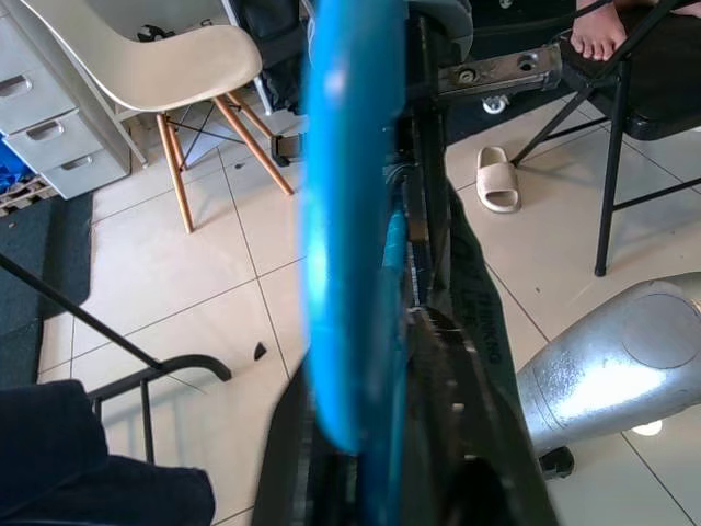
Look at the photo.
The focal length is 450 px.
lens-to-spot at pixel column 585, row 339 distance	345 mm
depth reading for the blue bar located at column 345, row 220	63 mm
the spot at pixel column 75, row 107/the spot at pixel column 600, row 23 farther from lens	The spot at pixel column 75, row 107
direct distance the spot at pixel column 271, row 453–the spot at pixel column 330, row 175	44 mm
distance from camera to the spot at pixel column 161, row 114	1213 mm
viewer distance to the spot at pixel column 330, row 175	63 mm
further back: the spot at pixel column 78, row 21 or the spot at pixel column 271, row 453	The spot at pixel column 78, row 21
